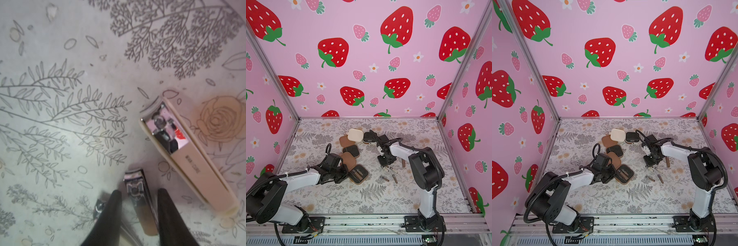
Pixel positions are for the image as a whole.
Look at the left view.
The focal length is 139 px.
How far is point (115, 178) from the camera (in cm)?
9.6
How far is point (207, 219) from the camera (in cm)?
10.2
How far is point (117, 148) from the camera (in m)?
0.090
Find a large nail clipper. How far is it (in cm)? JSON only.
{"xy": [191, 157], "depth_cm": 7.4}
